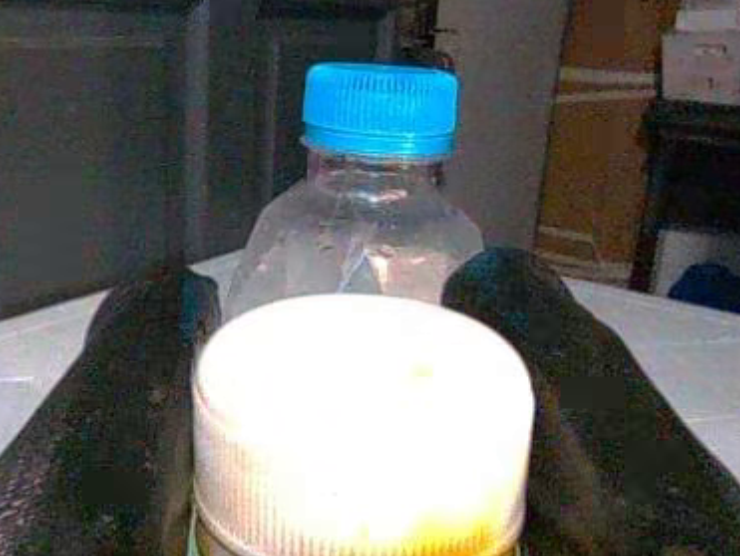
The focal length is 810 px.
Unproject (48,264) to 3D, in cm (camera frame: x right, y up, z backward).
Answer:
(-23.9, 1.0, -58.1)

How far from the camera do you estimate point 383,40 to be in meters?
0.90

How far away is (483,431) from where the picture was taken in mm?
62

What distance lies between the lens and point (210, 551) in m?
0.07

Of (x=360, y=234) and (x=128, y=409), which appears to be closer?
(x=128, y=409)

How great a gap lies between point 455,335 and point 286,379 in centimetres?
1.7

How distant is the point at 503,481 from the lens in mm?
63

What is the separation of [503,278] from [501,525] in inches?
1.20

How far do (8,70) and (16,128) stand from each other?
0.131 ft

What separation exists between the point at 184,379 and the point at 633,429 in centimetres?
3.6

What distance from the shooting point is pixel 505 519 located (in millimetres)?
64

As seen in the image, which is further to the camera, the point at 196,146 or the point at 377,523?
the point at 196,146

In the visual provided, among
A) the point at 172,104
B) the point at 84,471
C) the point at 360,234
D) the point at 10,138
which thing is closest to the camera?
the point at 84,471

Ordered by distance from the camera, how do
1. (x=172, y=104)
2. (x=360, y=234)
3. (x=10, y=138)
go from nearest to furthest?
1. (x=360, y=234)
2. (x=10, y=138)
3. (x=172, y=104)

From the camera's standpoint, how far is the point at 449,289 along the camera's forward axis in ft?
0.30

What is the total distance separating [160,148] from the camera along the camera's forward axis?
653 millimetres

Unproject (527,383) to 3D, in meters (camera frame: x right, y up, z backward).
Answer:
(0.013, -0.009, -0.069)

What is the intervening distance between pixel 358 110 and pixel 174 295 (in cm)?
4.4

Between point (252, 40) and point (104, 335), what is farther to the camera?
point (252, 40)

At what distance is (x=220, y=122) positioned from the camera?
2.320 feet

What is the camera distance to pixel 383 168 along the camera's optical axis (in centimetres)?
11.5

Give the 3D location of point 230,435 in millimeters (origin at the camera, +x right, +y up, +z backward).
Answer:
(-11, -12, -61)

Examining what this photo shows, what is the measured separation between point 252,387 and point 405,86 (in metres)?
0.06
